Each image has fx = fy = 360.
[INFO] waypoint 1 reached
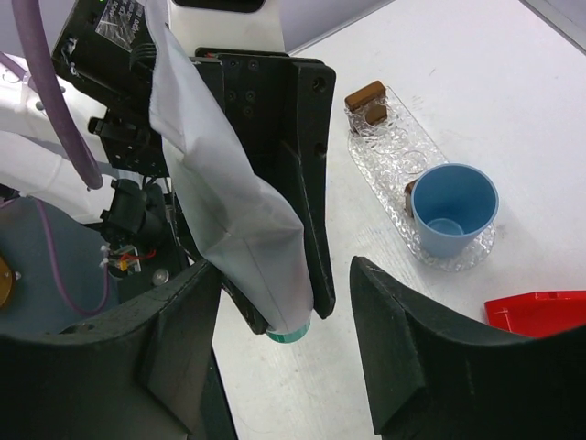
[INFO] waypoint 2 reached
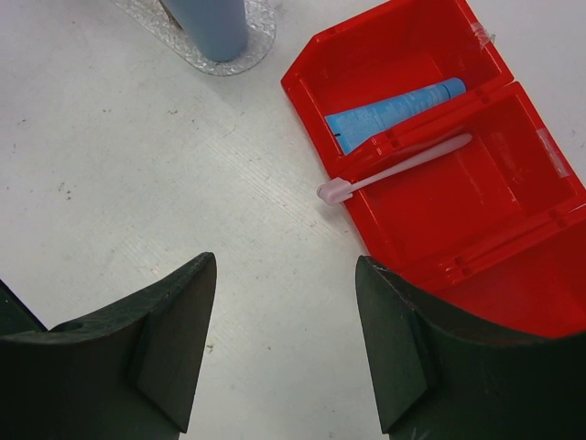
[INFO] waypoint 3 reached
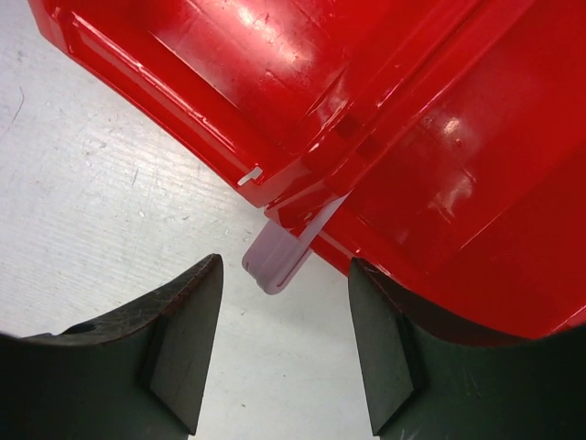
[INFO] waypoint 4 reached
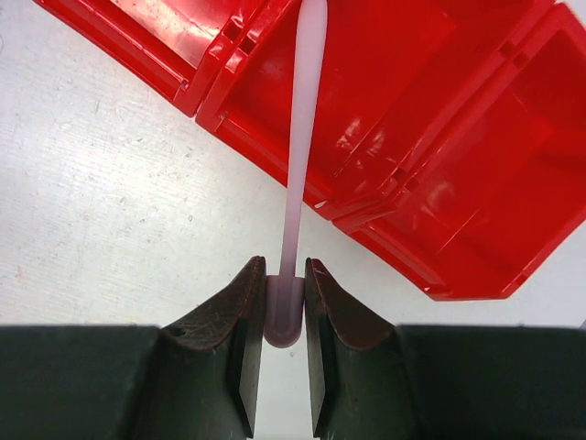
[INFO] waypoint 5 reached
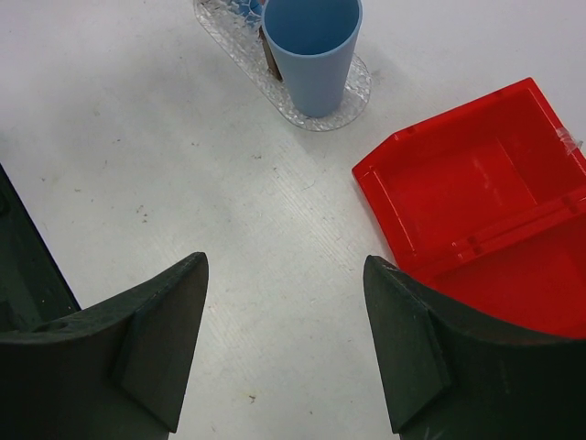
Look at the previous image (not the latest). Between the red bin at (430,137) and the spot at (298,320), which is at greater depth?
red bin at (430,137)

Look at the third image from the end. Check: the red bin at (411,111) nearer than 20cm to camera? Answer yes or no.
yes

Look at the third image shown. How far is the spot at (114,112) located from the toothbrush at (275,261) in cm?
12.0

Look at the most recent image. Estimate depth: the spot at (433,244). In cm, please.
38.1

